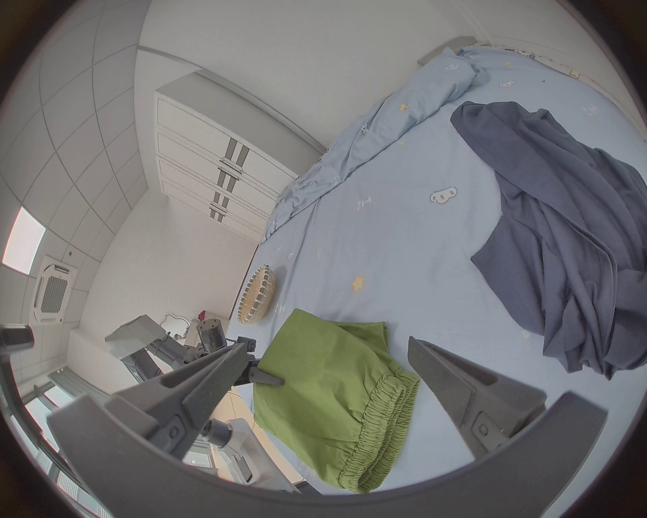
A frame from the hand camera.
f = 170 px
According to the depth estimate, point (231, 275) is 339.8 cm from the camera.
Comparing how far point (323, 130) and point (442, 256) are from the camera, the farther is point (323, 130).
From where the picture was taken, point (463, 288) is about 19.1 cm away.
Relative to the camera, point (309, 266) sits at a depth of 56.1 cm.
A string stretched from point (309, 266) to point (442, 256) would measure 39.6 cm.
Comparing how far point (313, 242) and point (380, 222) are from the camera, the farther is point (313, 242).
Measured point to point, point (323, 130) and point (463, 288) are 178.0 cm apart.
